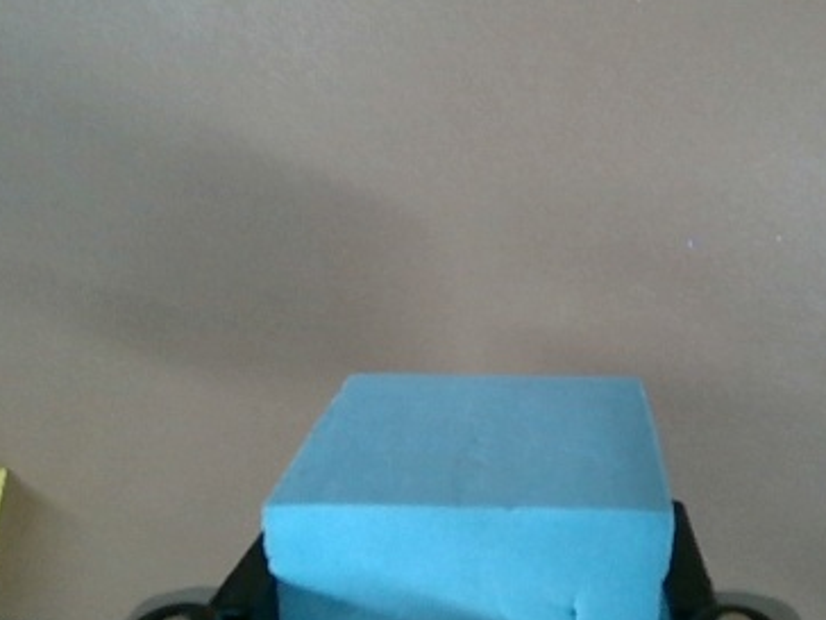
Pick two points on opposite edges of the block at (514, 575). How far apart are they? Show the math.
Real size ≈ 5.7 cm
Opposite edges: (275, 575), (663, 575)
Apparent size = 663 − 275 = 388 px
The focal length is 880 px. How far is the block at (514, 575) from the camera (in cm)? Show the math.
Distance from the camera = focal length × real size ÷ apparent size = 880 × 5.7 ÷ 388 = 12.9 cm
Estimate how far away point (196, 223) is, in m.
0.296
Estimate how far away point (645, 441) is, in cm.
15.0
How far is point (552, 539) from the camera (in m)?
0.127
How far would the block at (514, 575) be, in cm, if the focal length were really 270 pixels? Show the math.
Distance from the camera = focal length × real size ÷ apparent size = 270 × 5.7 ÷ 388 = 4.0 cm
